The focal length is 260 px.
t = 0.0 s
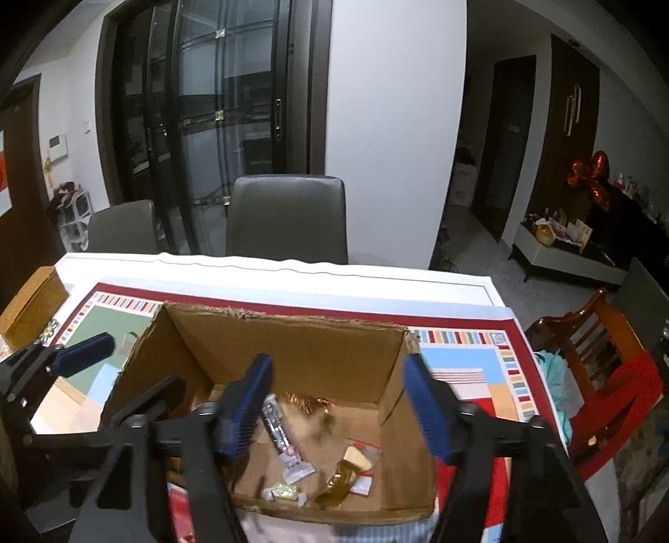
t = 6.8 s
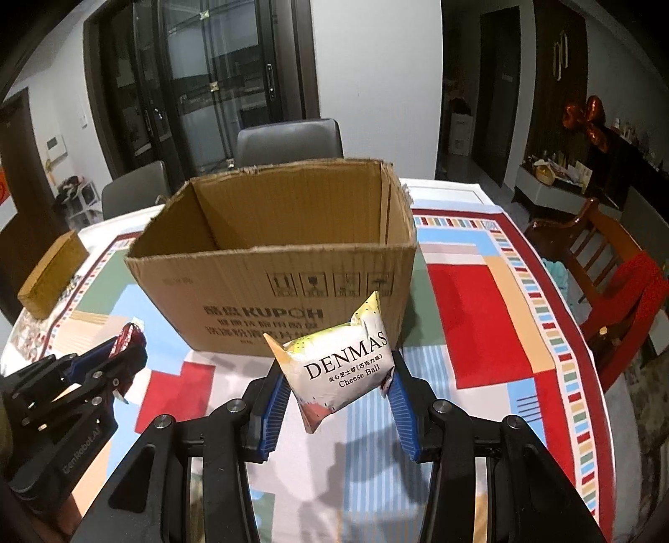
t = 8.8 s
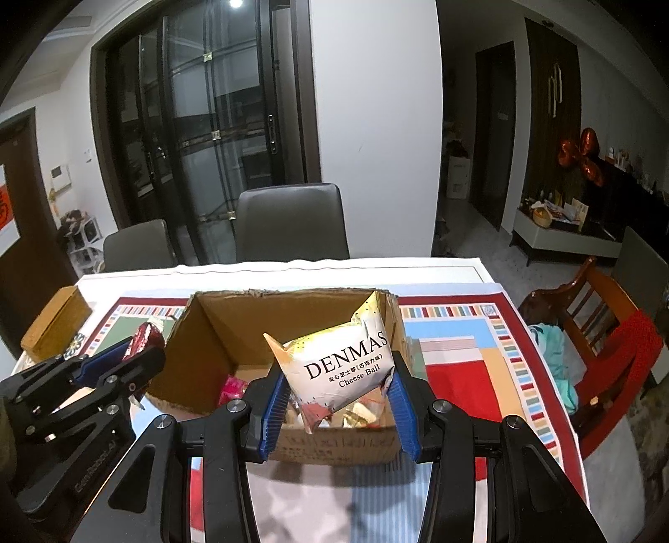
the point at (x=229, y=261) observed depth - 1.68 meters
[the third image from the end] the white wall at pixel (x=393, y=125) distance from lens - 0.94 meters
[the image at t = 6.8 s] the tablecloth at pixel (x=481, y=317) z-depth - 0.28 meters
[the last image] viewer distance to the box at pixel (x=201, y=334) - 0.28 meters
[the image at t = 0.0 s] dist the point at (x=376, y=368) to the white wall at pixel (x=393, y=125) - 1.07 meters
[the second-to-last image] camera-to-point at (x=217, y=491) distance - 0.04 meters
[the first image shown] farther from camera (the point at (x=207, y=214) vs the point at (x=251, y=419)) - The point at (x=207, y=214)
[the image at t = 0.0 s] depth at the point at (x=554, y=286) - 1.77 meters
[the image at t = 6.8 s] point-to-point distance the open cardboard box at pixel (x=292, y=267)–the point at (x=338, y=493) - 0.19 meters
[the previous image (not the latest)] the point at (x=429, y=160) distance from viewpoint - 1.17 meters
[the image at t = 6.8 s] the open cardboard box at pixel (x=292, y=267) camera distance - 0.16 meters
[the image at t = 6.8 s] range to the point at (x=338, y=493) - 0.17 meters
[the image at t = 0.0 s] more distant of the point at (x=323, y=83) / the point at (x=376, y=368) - The point at (x=323, y=83)
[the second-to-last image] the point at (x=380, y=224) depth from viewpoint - 0.29 meters
